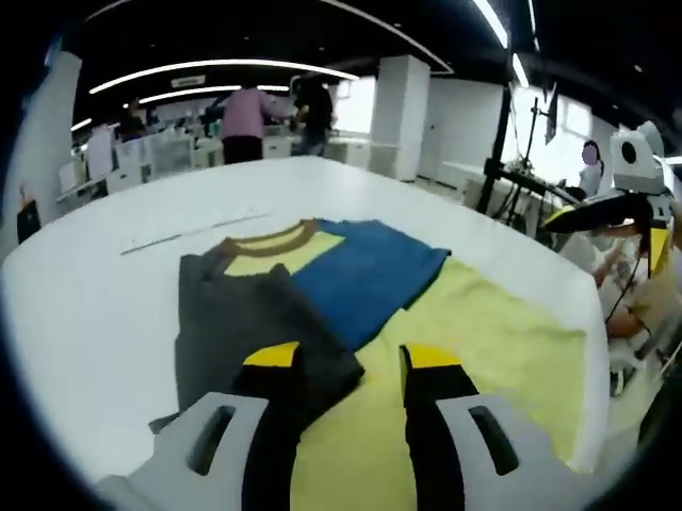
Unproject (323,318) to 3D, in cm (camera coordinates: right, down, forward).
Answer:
(-2.2, 5.6, 17.7)

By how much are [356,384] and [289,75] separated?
21.980 ft

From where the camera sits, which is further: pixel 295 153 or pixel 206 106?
pixel 206 106

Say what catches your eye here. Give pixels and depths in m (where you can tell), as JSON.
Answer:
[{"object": "grey sleeve", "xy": [240, 319], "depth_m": 0.165}, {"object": "white table", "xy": [96, 287]}, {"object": "brown collar", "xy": [266, 240], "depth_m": 0.285}, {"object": "blue sleeve", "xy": [362, 272], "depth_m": 0.245}]

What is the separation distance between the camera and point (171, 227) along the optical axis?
0.297 m

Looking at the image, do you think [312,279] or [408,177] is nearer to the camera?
[312,279]

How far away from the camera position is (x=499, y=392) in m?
0.123

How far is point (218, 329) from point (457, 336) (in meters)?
0.204

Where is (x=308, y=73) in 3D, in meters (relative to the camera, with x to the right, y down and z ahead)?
(-1.122, -4.689, 4.606)

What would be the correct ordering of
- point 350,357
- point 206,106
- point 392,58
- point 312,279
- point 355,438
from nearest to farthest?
point 355,438, point 350,357, point 312,279, point 392,58, point 206,106

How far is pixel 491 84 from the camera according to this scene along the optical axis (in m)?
2.981

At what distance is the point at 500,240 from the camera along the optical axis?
1.275ft

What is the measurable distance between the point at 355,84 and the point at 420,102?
2015 mm

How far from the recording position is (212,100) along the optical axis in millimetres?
4124

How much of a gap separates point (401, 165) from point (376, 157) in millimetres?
599

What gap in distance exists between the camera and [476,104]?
3410mm

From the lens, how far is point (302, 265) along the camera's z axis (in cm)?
24.6

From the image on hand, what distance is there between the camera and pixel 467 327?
0.186 m
